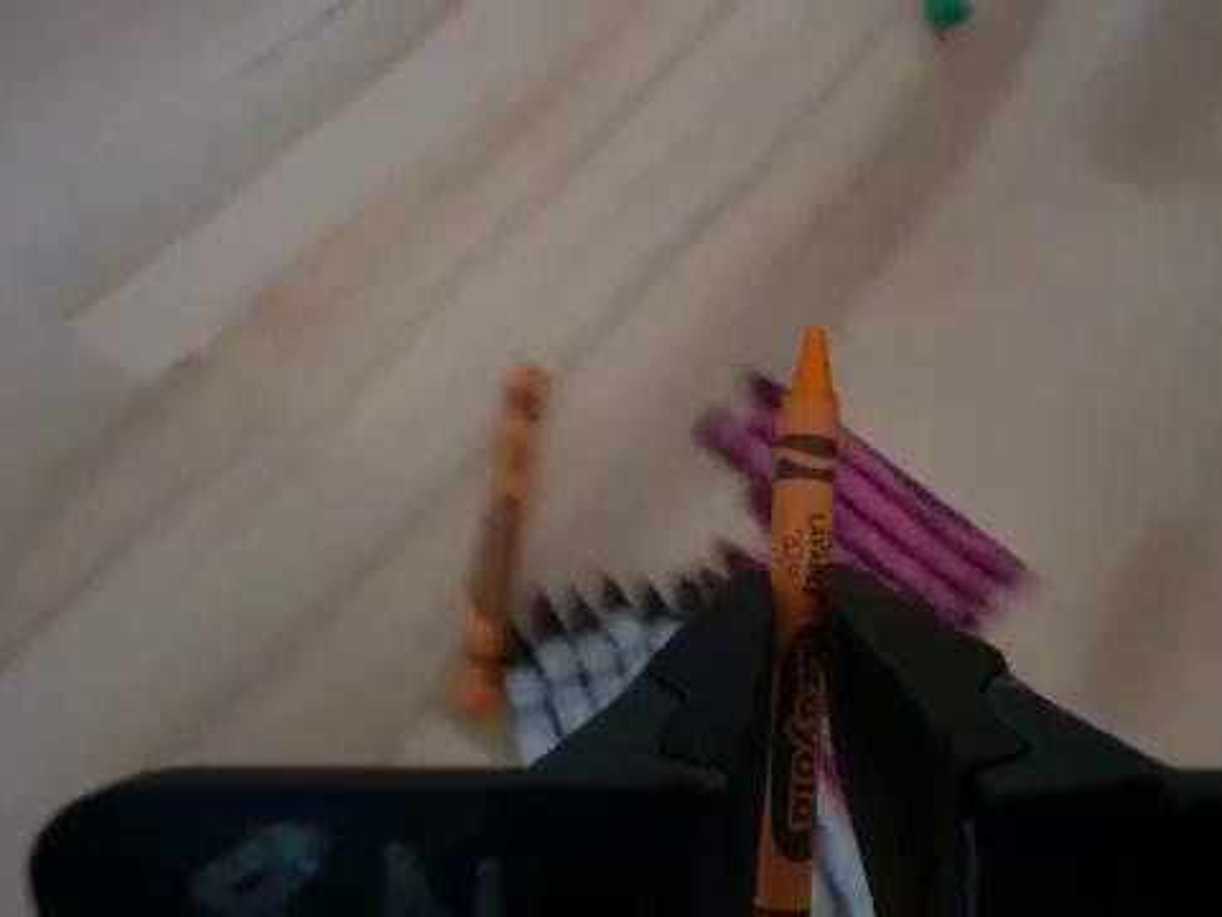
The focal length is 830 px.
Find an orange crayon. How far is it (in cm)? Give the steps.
Location: (490, 587)
Edges: (474, 716), (524, 365)
Size in pixels = √((524 - 474)² + (716 - 365)²) = 355 px
Actual size ≈ 8.4 cm
Distance from the camera = focal length · actual size / size in pixels = 830 · 8.4 / 355 = 19.6 cm
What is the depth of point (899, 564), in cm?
21.3
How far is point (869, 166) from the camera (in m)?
0.26
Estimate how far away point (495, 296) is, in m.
0.21
